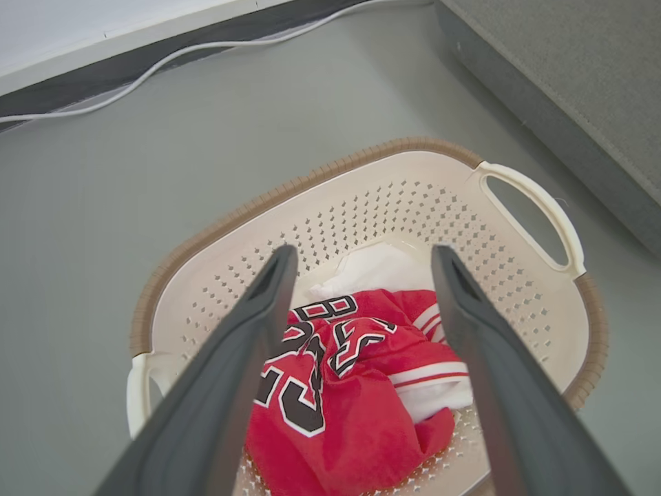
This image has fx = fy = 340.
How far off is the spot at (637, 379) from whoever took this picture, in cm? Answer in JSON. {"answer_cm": 31.0}
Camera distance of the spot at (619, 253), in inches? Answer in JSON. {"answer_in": 14.5}
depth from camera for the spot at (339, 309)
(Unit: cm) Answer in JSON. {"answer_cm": 29.5}
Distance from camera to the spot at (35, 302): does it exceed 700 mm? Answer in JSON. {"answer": false}
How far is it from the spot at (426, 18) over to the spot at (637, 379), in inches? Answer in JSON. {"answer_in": 22.6}
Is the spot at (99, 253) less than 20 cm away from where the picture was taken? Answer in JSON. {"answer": false}
